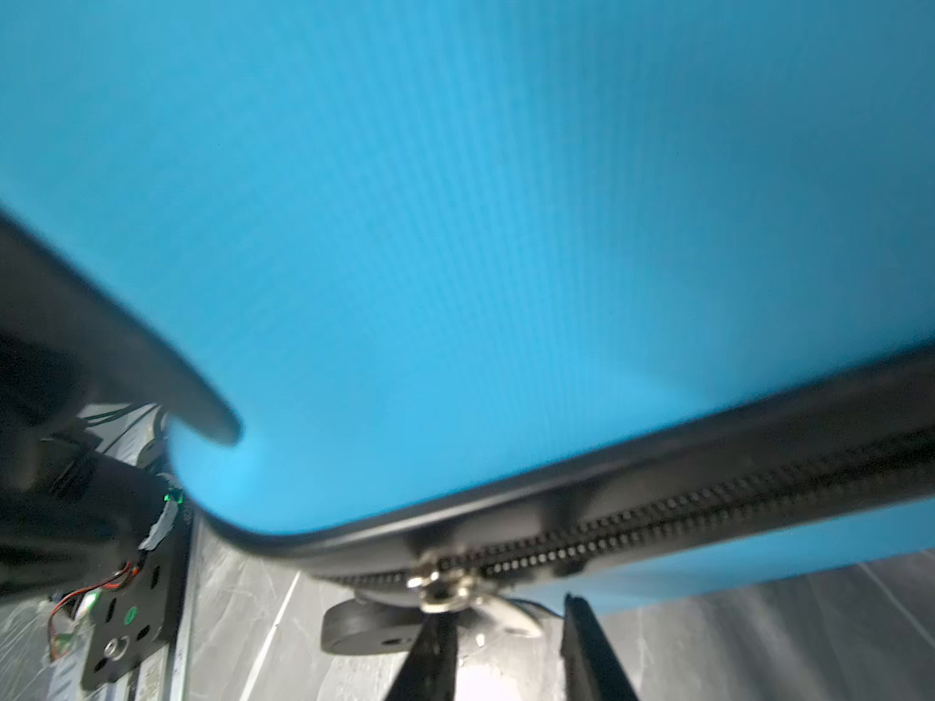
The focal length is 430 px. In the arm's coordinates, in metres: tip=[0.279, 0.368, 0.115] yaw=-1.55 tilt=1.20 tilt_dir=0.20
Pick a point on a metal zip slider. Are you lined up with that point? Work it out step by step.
Metal zip slider: at (468, 593)
Where the gripper would land if it went straight down: (502, 619)
Gap right in the image ≈ 0.001 m
Gap up in the image ≈ 0.001 m
Image right, in the arm's axes = (cos(yaw), sin(yaw)) = (cos(-1.55), sin(-1.55)) = (0.021, -1.000)
Image up, in the arm's axes = (-sin(yaw), cos(yaw)) = (1.000, 0.021)
Move = gap right · image right + gap up · image up = 0.001 · (0.021, -1.000) + 0.001 · (1.000, 0.021) = (0.001, -0.001) m
Target = tip + move = (0.279, 0.368) + (0.001, -0.001) = (0.280, 0.367) m
Distance to move = √(0.001² + (-0.001)²) = 0.001 m
Lined up (within 0.02 m)? 0.001 < 0.02, so yes
